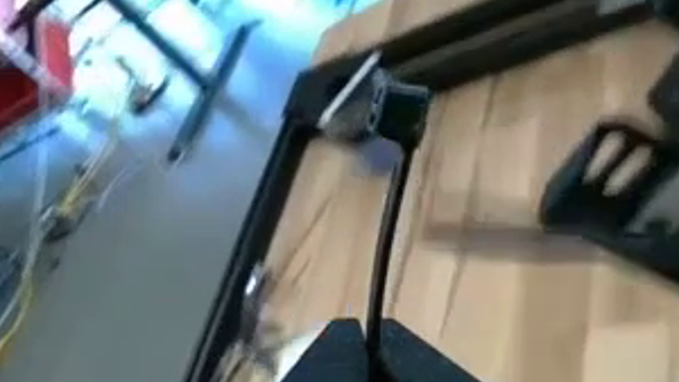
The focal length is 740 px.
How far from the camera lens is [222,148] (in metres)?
2.911

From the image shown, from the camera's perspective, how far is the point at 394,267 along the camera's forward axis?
0.495 metres

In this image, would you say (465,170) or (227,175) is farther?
(227,175)

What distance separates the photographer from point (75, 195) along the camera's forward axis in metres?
3.491

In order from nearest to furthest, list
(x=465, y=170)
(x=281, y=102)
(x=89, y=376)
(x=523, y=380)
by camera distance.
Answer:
1. (x=523, y=380)
2. (x=465, y=170)
3. (x=89, y=376)
4. (x=281, y=102)

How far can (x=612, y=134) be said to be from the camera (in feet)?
0.688

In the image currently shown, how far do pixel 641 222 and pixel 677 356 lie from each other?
15.8cm

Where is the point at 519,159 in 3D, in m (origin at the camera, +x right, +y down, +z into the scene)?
(0.116, -0.020, 0.487)

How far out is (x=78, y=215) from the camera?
343.9cm

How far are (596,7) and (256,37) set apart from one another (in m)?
3.017

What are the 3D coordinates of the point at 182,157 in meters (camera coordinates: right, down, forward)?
(-0.677, -0.143, 3.117)

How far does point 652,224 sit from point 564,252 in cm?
21.0

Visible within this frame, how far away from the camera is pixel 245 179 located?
2.631 metres

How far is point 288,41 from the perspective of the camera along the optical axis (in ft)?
10.329

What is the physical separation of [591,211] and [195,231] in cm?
246.4

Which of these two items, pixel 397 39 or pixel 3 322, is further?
pixel 3 322

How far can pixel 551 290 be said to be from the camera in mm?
405

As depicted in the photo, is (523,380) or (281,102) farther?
(281,102)

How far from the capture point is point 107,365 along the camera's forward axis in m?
2.403

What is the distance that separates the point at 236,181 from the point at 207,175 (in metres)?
0.231

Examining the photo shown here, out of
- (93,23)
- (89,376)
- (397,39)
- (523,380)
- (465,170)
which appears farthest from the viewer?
(93,23)

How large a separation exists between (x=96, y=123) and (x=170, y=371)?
2080mm

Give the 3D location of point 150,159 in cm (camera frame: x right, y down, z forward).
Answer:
(-87.0, -14.3, 332.8)
